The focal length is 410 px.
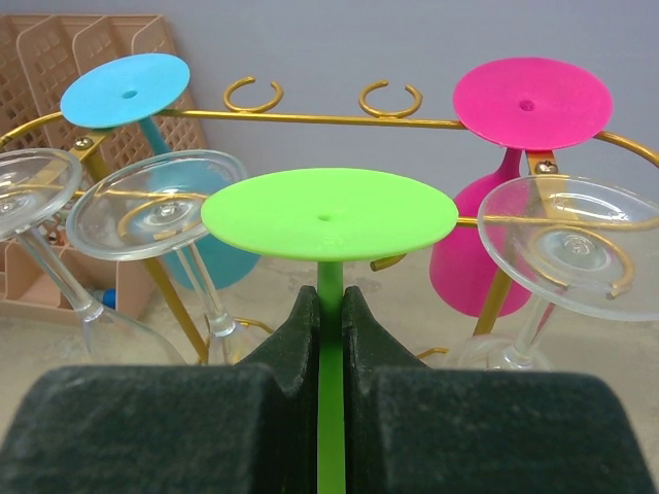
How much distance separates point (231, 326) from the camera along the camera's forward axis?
21.5 cm

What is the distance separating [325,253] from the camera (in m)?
0.099

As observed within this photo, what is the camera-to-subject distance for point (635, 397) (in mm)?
430

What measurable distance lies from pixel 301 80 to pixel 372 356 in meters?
0.546

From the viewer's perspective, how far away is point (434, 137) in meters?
0.581

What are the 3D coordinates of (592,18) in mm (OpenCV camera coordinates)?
(281, -257, 437)

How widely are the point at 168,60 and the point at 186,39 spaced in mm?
358

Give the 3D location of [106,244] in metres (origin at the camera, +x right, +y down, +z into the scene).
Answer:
(-0.081, -0.003, 0.141)

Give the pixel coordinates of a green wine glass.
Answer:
(327, 216)

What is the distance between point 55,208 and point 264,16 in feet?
1.469

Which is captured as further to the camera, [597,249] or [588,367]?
[588,367]

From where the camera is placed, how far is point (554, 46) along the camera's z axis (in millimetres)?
465

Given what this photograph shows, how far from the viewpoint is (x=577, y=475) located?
0.097 feet

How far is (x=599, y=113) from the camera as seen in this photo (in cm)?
19.1

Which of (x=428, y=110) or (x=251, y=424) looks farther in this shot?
(x=428, y=110)

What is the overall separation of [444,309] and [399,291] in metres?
0.063

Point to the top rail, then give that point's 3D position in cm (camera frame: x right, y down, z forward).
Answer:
(309, 118), at (-1.5, -7.4, 22.3)

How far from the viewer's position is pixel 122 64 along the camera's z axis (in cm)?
25.6

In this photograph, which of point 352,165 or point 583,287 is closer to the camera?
point 583,287
